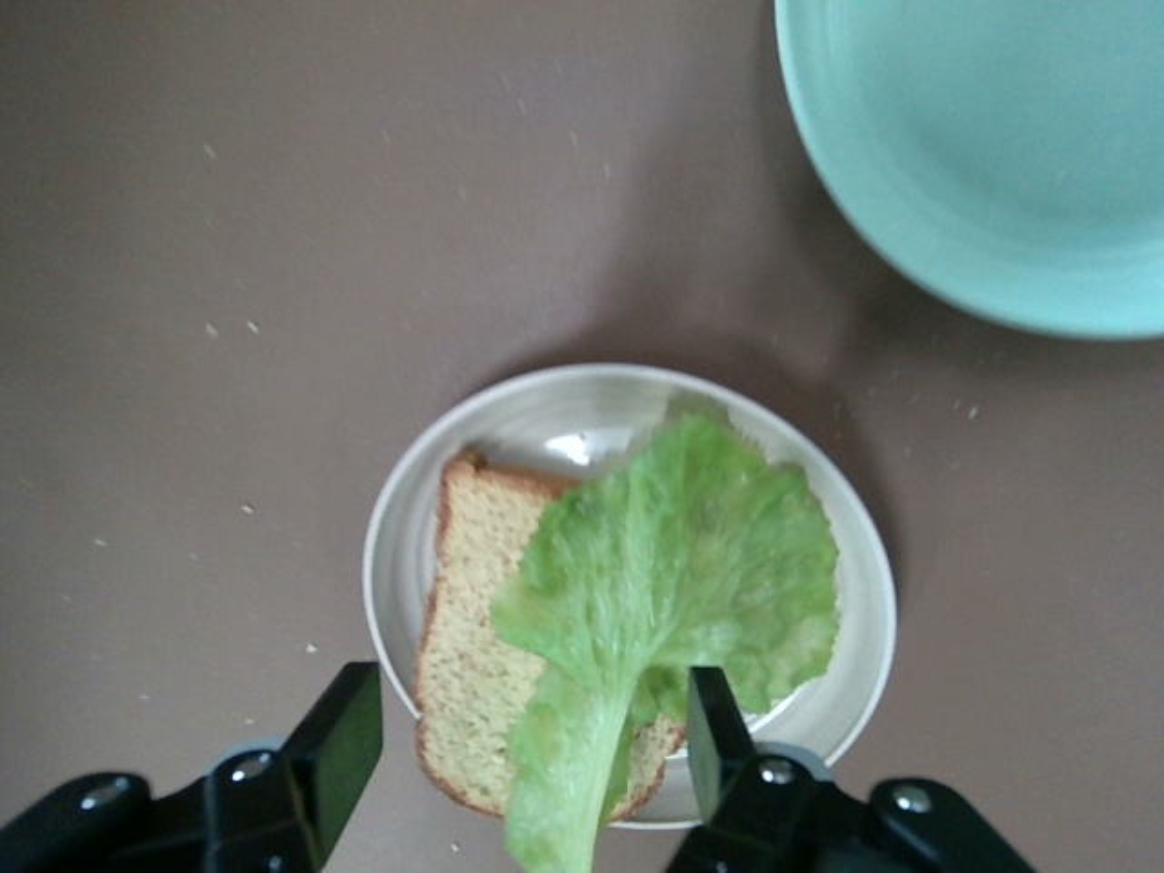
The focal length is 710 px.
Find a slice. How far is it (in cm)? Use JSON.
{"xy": [475, 682], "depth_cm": 27.5}
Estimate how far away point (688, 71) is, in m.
0.223
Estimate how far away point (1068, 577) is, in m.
0.254
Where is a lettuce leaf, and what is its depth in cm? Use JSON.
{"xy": [693, 555], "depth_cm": 23.9}
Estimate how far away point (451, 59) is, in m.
0.236
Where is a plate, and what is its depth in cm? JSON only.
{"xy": [564, 419], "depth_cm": 25.8}
